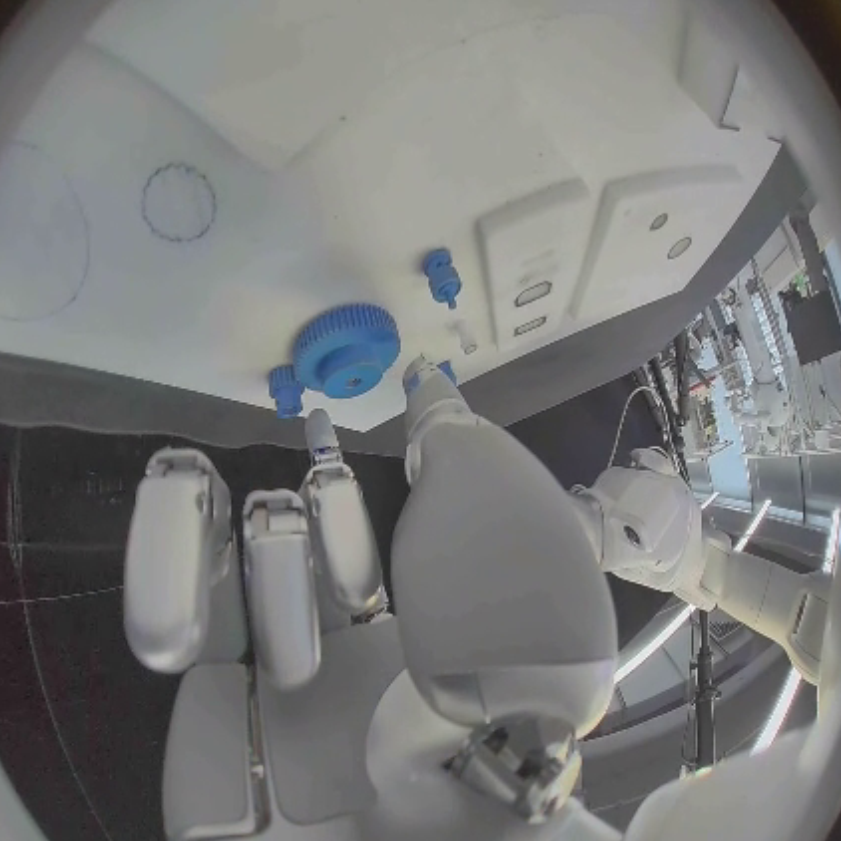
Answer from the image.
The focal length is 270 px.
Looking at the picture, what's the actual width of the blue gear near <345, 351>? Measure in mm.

I'd say 55 mm.

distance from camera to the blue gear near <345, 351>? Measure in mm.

Maybe 128 mm.

